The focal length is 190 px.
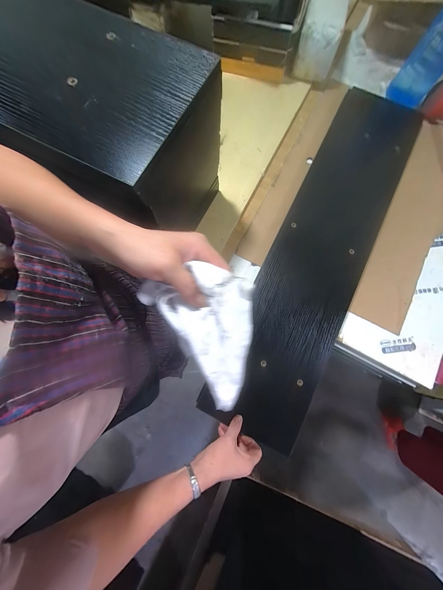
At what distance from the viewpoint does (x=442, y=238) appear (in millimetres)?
501

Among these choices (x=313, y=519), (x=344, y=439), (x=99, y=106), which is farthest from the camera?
(x=344, y=439)

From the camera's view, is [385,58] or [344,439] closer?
[385,58]

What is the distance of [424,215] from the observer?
0.506 m

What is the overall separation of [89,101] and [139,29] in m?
0.137

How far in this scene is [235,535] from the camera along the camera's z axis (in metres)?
1.023

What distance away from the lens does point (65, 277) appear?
188 millimetres

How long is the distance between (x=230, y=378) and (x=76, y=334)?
0.523 feet

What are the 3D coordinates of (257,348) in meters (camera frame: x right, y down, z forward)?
(0.080, 0.120, 0.425)

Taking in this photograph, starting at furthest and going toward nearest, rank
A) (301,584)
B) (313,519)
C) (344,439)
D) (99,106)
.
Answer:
(344,439) > (313,519) > (301,584) > (99,106)

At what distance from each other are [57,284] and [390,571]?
1695mm

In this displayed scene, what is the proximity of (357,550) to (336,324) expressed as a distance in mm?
1302

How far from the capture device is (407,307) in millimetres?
468

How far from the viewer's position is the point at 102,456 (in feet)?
3.663

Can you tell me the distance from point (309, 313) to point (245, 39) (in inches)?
28.54

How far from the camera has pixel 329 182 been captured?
514 millimetres

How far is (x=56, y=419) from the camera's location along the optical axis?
15.7 centimetres

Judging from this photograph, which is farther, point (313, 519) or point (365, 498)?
point (365, 498)

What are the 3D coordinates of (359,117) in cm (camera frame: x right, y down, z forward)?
(37.5, -48.2, 51.7)

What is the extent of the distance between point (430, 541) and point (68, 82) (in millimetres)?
2560

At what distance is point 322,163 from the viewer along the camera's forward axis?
523 mm

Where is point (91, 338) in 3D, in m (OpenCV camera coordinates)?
(-0.137, 0.046, 0.201)

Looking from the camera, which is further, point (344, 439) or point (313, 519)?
point (344, 439)
